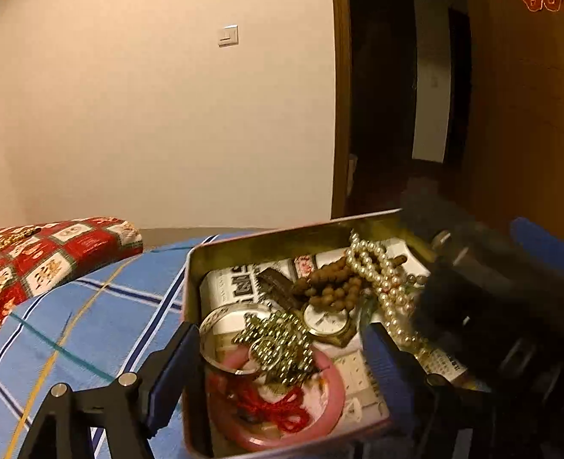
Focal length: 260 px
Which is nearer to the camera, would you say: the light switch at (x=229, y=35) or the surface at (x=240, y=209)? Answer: It's the light switch at (x=229, y=35).
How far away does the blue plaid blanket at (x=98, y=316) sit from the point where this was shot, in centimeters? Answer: It's about 17.9cm away.
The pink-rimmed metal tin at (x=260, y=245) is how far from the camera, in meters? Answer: Around 0.210m.
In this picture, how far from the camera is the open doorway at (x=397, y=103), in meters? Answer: Close to 2.352m.
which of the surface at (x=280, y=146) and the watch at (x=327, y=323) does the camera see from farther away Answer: The surface at (x=280, y=146), it's more distant.
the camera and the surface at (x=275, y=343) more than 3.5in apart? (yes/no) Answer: Yes
